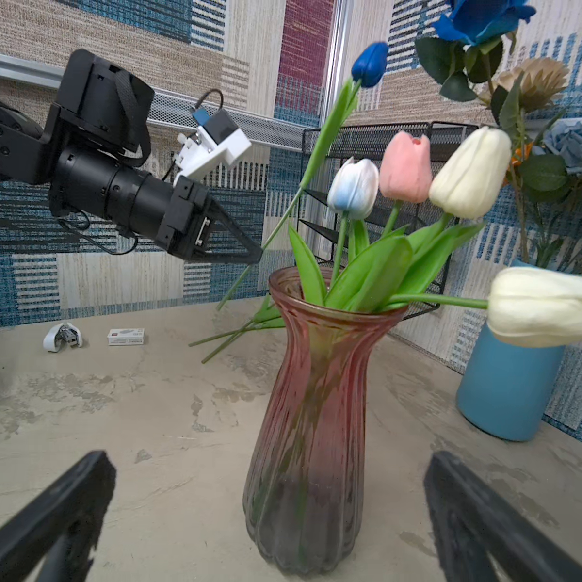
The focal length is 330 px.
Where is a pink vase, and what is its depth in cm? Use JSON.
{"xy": [301, 498], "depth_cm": 24.6}
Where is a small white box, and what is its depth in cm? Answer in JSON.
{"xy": [121, 336], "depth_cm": 56.1}
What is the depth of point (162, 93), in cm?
64.0
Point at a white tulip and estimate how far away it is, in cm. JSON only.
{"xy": [544, 312], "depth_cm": 14.8}
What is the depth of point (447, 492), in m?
0.08
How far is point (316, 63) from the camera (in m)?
0.82
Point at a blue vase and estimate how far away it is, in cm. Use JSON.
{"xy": [505, 389], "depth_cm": 41.8}
